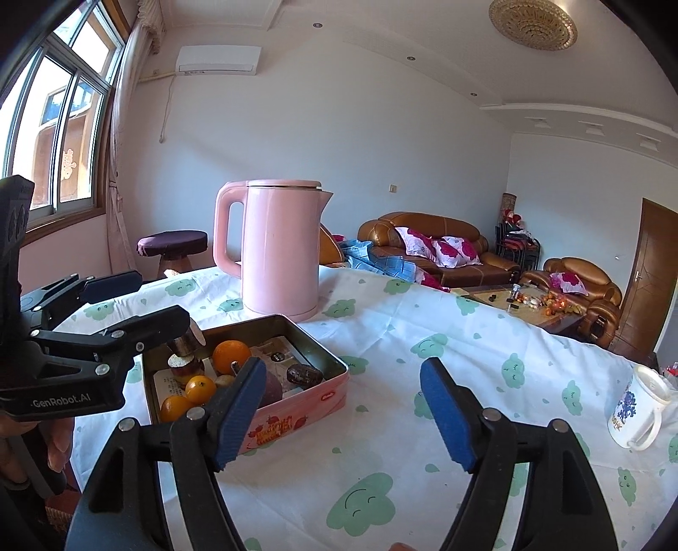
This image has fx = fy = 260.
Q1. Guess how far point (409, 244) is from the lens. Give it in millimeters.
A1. I'd say 2438 millimeters.

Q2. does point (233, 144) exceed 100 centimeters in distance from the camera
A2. Yep.

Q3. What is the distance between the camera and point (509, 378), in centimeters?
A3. It's roughly 31.5 centimeters from the lens.

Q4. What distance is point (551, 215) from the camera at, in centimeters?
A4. Close to 301.6 centimeters.

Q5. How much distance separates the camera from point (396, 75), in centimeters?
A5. 227.4 centimeters or so.

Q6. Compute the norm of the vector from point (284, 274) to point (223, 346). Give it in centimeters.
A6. roughly 16.2 centimeters

